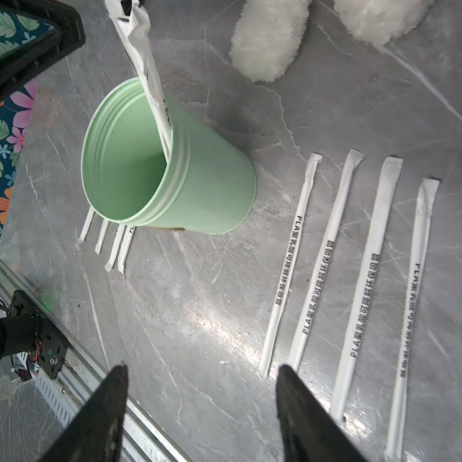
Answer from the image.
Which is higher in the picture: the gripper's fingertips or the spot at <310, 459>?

The gripper's fingertips.

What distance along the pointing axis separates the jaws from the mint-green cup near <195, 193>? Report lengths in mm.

Approx. 145 mm.

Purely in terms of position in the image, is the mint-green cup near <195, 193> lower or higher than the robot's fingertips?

Higher.

